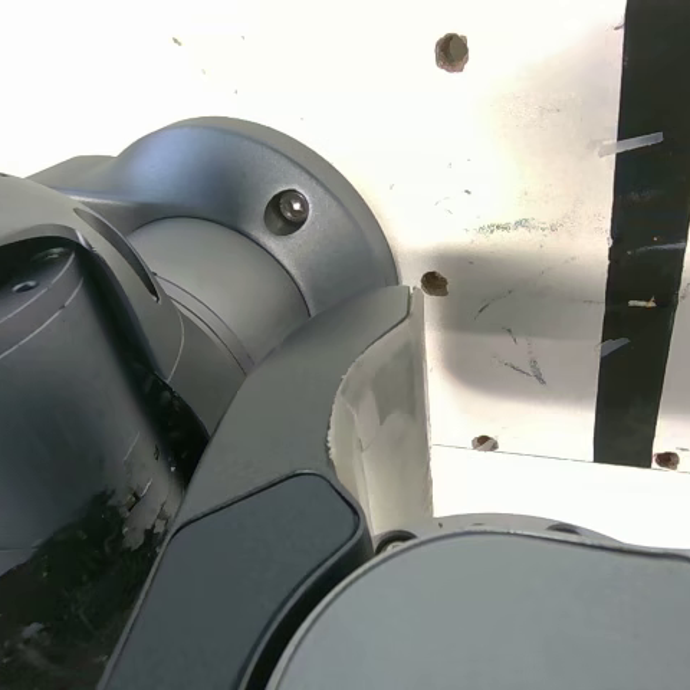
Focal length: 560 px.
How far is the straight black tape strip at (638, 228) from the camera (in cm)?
14.5
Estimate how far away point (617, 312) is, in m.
0.172
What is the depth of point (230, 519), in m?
0.070
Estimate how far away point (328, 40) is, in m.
0.147
